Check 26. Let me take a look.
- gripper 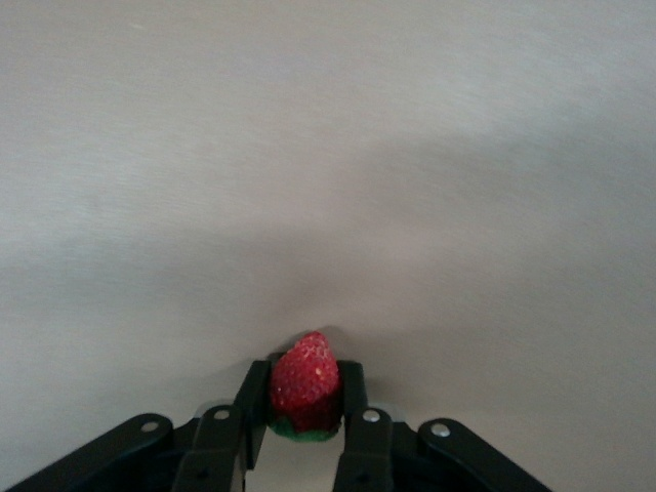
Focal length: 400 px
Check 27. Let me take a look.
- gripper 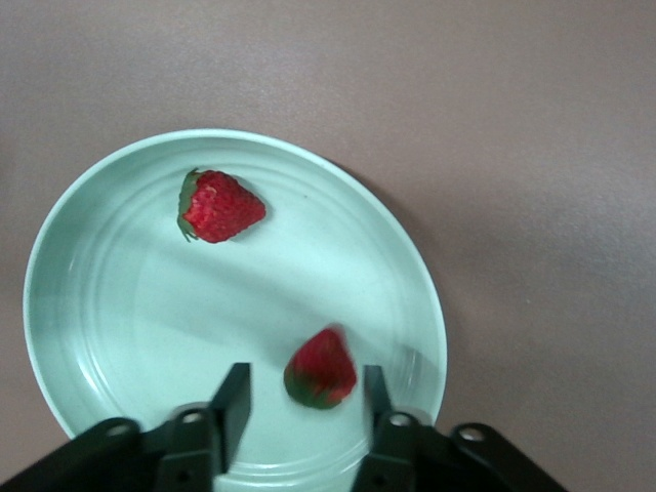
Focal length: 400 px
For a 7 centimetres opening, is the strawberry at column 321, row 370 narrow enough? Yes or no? Yes.
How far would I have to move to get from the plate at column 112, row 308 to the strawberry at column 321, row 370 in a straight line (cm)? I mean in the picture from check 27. 11.3 centimetres.
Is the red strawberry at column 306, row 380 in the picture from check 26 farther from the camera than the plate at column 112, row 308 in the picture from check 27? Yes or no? No.
